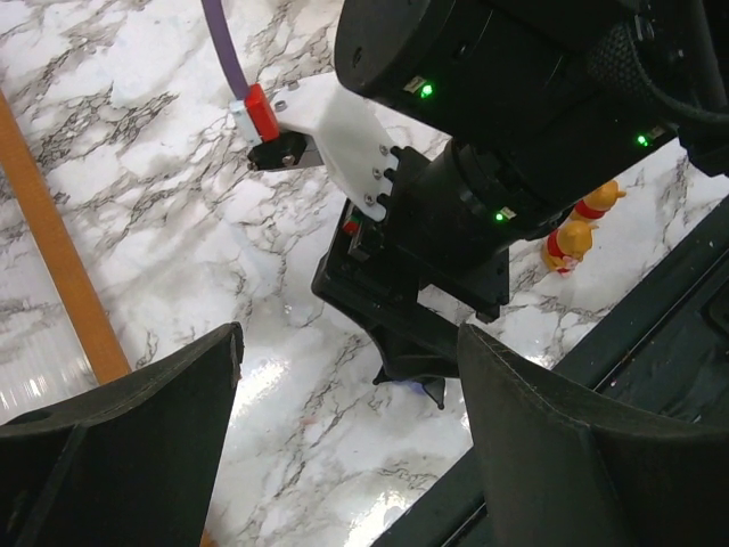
Could you tell me how far to the left or right the orange toy seen at x=567, y=244 is from the fingers? Roughly is fine.
16cm to the right

How far away does the orange toy seen at x=567, y=244 sit from the point where this was shot? Roughly is fine.
33cm

